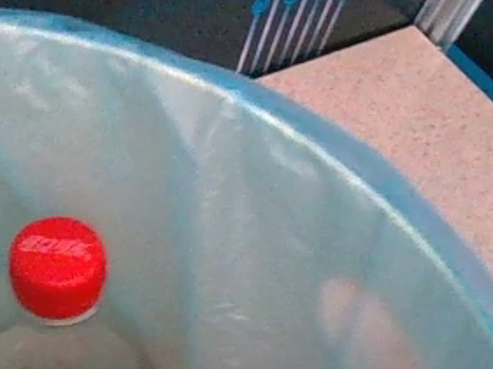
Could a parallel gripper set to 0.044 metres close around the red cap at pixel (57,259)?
Yes.
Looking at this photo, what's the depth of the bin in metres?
Approx. 0.220 metres.
